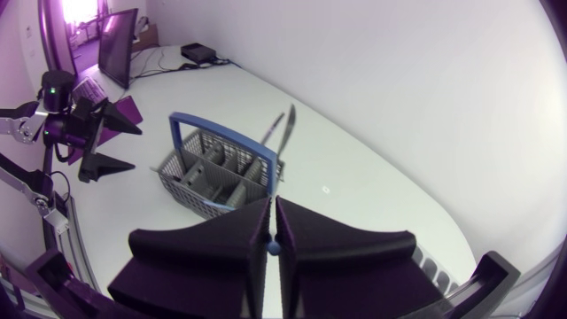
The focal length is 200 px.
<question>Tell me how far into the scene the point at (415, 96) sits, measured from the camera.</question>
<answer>Approximately 46.4cm.</answer>
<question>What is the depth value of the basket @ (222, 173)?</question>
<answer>Around 38.0cm.</answer>
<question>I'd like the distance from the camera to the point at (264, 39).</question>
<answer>Its depth is about 76.7cm.</answer>
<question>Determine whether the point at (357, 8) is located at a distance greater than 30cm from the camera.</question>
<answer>Yes</answer>
